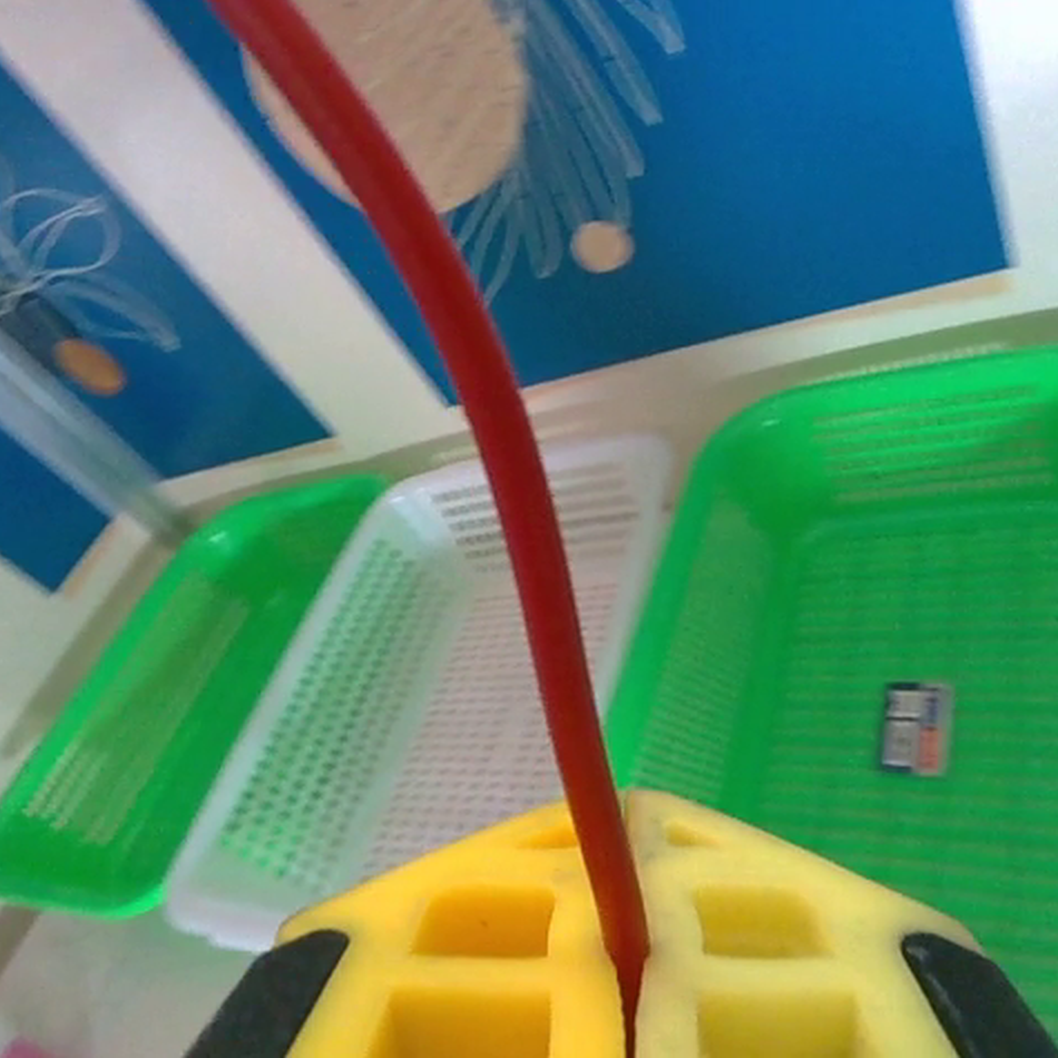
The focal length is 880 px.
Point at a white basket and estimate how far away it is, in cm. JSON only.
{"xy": [390, 740], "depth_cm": 63.1}
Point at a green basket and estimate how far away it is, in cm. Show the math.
Position in the image: (90, 825)
Edges: (48, 908), (272, 492)
Apparent span = sqrt((272 - 48)^2 + (908 - 492)^2) = 472 px
Real span ≈ 37.2 cm
Depth = focal length * real span / apparent span = 880 * 37.2 / 472 = 69.4 cm
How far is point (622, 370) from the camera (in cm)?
62.4
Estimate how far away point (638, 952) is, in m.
0.063
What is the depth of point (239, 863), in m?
0.528
